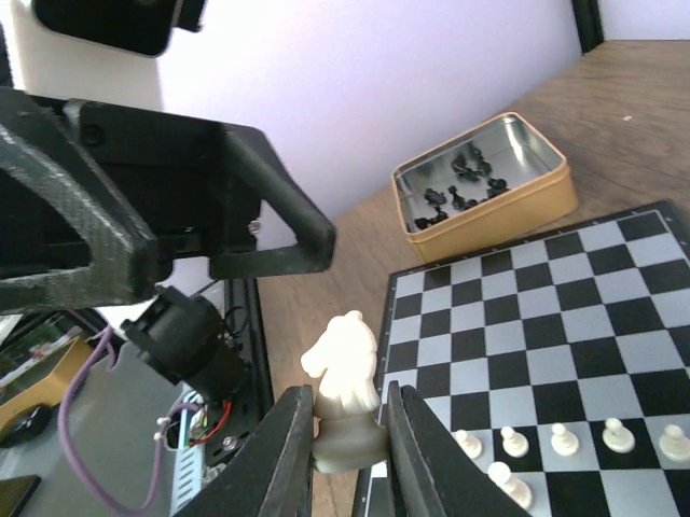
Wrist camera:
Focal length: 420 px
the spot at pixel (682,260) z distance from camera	0.324 metres
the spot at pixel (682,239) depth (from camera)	0.337 metres
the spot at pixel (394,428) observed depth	0.077 metres
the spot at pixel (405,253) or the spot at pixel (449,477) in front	The spot at pixel (449,477)
